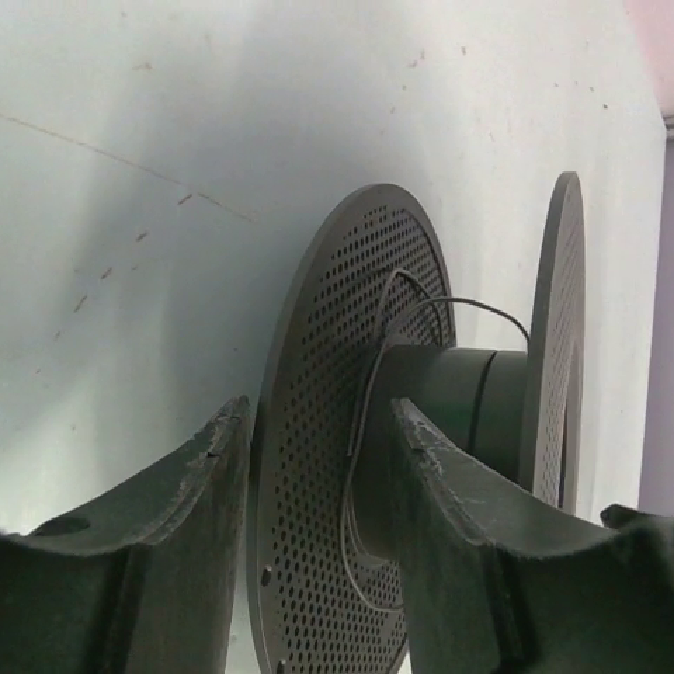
[request] how much distance between gripper fingers and the perforated flange at (320, 632)
a: 0.18 metres
b: 0.09 metres
[reply] b
